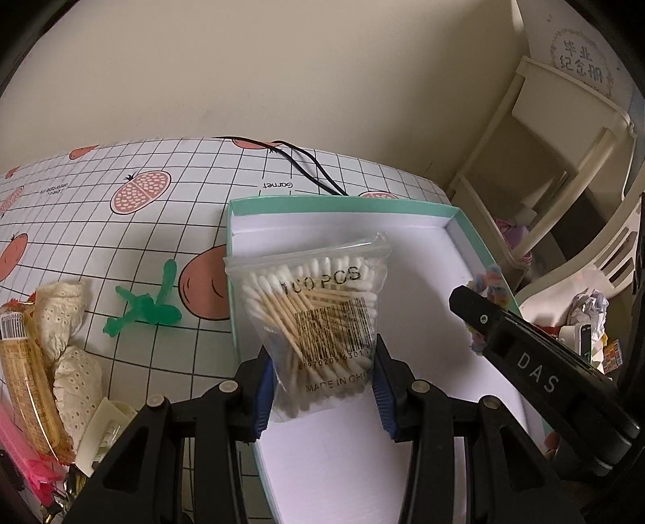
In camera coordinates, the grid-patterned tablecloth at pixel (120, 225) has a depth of 16.0 centimetres.
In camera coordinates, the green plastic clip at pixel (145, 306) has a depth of 12.5 centimetres.
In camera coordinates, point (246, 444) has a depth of 10.8 centimetres.
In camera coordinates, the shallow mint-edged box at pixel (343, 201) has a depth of 19.2 centimetres.
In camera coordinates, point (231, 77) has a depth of 24.3 centimetres.
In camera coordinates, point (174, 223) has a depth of 17.5 centimetres.
